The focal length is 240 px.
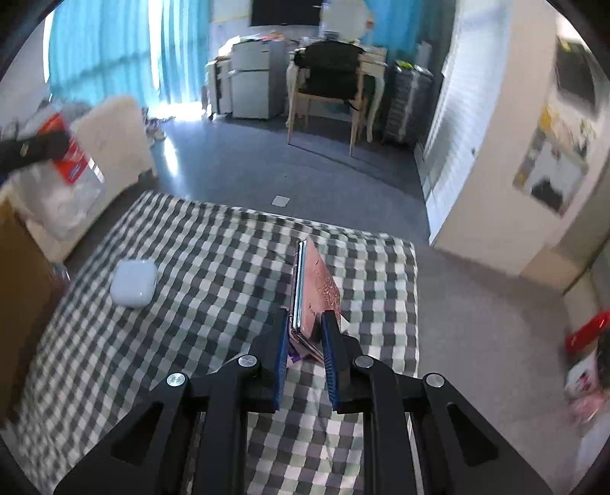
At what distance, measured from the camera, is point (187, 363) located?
149 millimetres

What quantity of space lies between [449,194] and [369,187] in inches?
19.33

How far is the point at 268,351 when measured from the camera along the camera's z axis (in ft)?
0.261

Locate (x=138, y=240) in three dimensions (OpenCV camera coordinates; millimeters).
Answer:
(-190, -18, 222)

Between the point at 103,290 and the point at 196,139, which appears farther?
the point at 196,139

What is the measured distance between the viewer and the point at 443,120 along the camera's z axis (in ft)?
3.429

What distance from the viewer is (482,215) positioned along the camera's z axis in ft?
2.501

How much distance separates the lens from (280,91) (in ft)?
6.119

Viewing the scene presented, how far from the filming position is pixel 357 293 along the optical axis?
197mm

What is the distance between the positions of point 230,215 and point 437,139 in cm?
142.4

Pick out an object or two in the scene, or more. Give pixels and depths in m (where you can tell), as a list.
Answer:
- white earbud case [134, 283]: 0.170 m
- thin pink-covered booklet [318, 282]

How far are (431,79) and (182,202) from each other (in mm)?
1916

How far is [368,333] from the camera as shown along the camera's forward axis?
172 millimetres

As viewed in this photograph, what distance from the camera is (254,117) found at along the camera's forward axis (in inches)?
76.20

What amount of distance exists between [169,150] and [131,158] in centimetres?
66.8

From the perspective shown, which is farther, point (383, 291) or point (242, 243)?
point (242, 243)

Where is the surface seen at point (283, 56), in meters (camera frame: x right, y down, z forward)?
(-0.199, -1.856, 1.608)

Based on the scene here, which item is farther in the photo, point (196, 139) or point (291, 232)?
point (196, 139)
